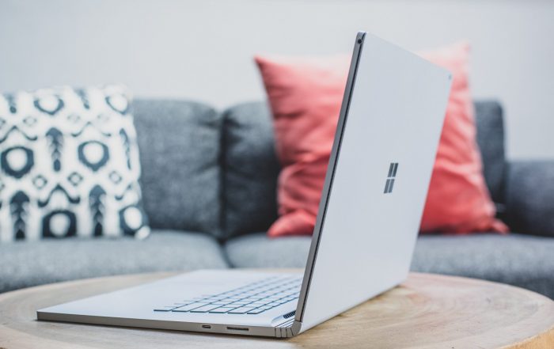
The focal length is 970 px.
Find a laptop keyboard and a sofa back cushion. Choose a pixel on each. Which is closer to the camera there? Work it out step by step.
Laptop keyboard: pixel (244, 298), depth ≈ 104.0 cm
Sofa back cushion: pixel (265, 167), depth ≈ 207.1 cm
Depths: 104.0 < 207.1
Answer: laptop keyboard
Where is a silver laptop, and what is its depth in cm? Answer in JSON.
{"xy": [341, 229], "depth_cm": 95.2}
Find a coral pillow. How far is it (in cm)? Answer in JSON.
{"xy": [317, 126], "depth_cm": 188.4}
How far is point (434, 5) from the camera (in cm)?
239.6
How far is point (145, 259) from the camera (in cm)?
158.6
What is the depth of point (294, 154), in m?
1.91
